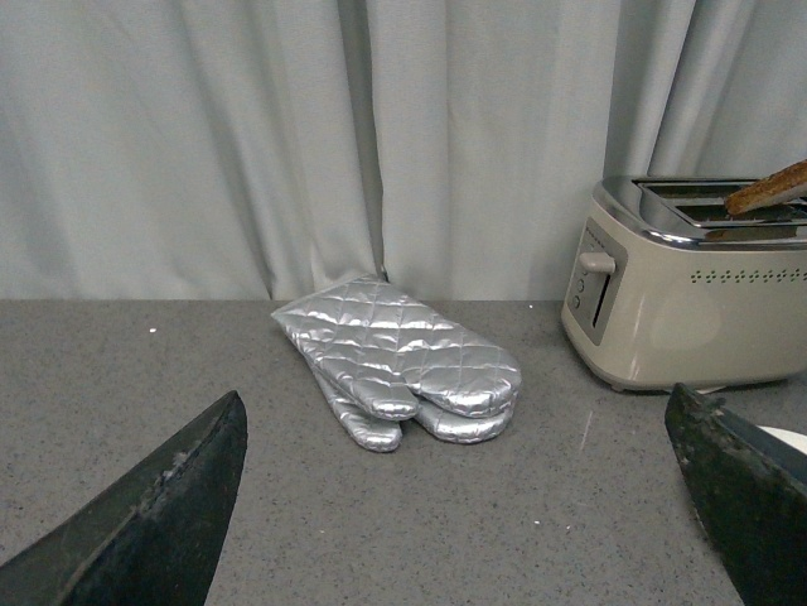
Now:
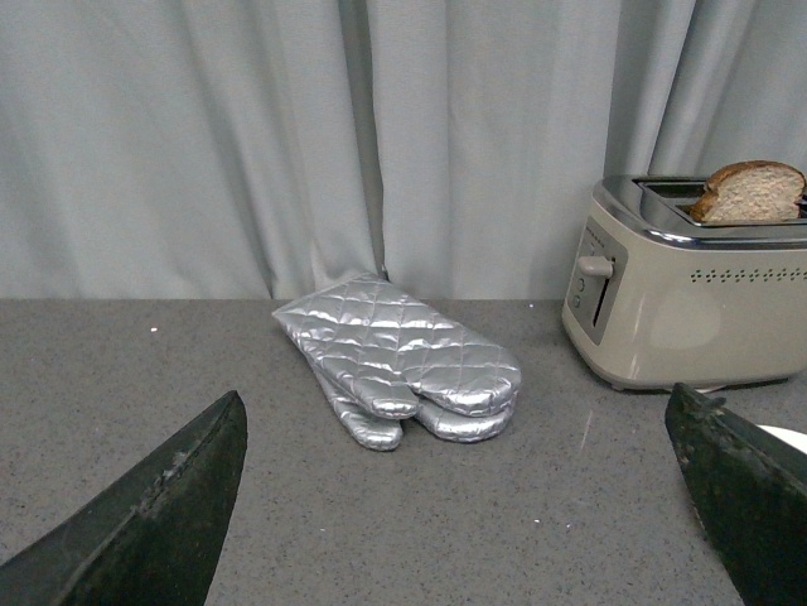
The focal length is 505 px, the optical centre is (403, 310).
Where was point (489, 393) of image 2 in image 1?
[489, 394]
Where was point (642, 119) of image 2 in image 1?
[642, 120]
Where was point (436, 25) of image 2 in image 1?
[436, 26]
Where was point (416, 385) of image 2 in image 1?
[416, 386]
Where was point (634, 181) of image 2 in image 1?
[634, 181]
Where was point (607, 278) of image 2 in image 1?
[608, 277]
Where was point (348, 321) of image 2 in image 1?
[347, 322]
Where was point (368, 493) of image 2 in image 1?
[368, 494]
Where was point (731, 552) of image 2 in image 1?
on the gripper
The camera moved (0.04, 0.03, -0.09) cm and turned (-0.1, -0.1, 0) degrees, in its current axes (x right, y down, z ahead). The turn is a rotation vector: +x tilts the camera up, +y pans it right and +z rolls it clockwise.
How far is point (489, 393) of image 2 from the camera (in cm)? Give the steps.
Same point in image 1: (489, 394)
Lens distortion: small
With the camera's turn undone = (489, 394) rotated by (0.1, 0.1, 0) degrees = (490, 393)
Parallax in x = 490 - 489 = 1 px, too small to triangulate
Depth: about 45.8 cm
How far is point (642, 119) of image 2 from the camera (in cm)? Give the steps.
Same point in image 1: (642, 120)
Lens distortion: small
With the camera's turn undone = (642, 120) rotated by (0.1, 0.1, 0) degrees = (643, 119)
Parallax in x = 643 - 642 = 1 px, too small to triangulate
Depth: about 55.4 cm
